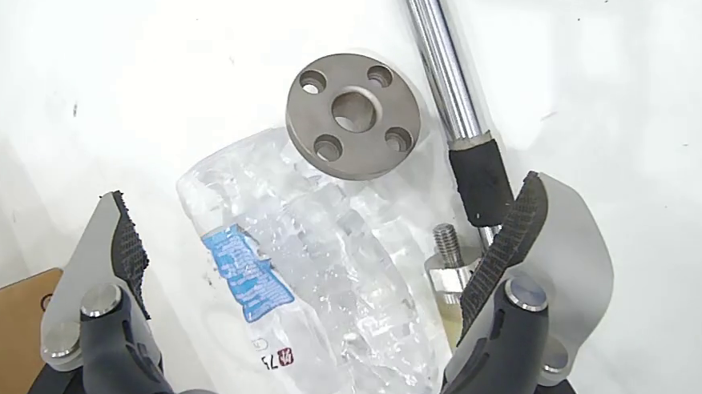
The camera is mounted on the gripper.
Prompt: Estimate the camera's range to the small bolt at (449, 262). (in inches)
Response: Its depth is about 6.3 inches.

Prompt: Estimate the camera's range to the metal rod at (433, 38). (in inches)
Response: Its depth is about 5.7 inches.

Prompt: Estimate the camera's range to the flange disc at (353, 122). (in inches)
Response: Its depth is about 6.2 inches.

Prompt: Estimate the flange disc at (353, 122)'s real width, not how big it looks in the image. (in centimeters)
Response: Probably around 5.6 centimeters.

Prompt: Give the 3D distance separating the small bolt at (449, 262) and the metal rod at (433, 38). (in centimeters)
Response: Around 9.2 centimeters, point to point.

